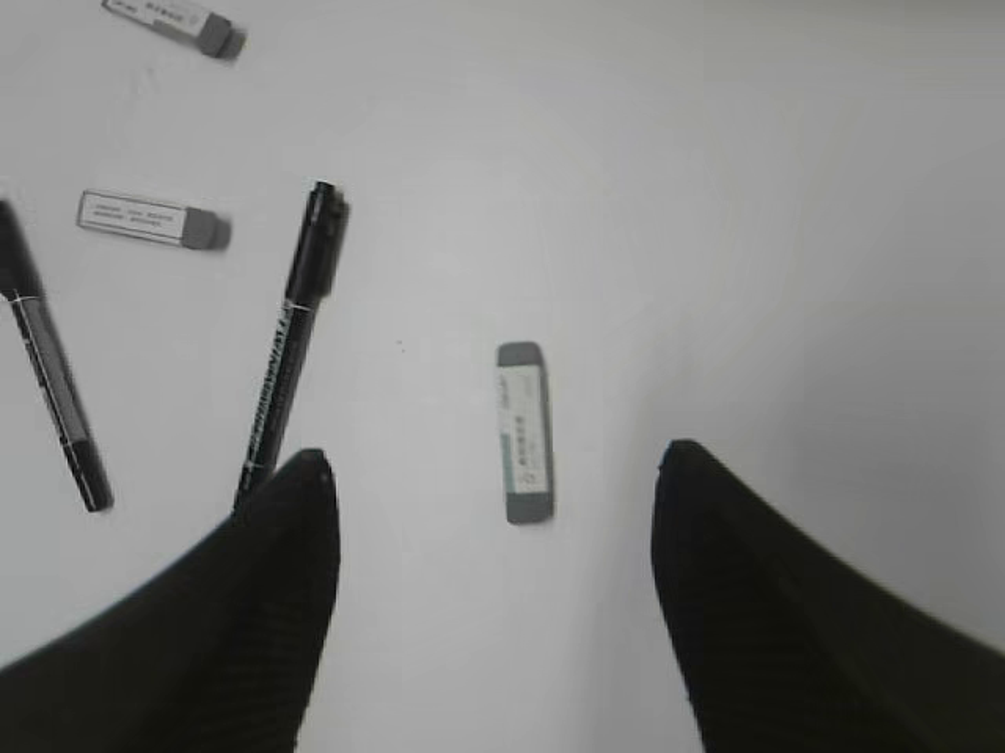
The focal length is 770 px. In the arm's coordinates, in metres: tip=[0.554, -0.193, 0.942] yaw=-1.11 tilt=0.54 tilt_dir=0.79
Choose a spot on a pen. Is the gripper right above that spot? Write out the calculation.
Pen: pixel (289, 339)
Where the gripper would land: (575, 452)
Offset right in the image ≈ -0.106 m
Offset up in the image ≈ 0.044 m
Image right, in the arm's axes = (cos(yaw), sin(yaw)) = (cos(-1.11), sin(-1.11)) = (0.445, -0.896)
Image up, in the arm's axes = (-sin(yaw), cos(yaw)) = (0.896, 0.445)
Move = offset right * image right + offset up * image up = -0.106 * (0.445, -0.896) + 0.044 * (0.896, 0.445) = (-0.008, 0.115) m
New position = tip + move = (0.554, -0.193) + (-0.008, 0.115) = (0.546, -0.078) m
Distance to move = sqrt((-0.008)^2 + 0.115^2) = 0.115 m
Lined up (within 0.02 m)? 0.115 >= 0.02, so no
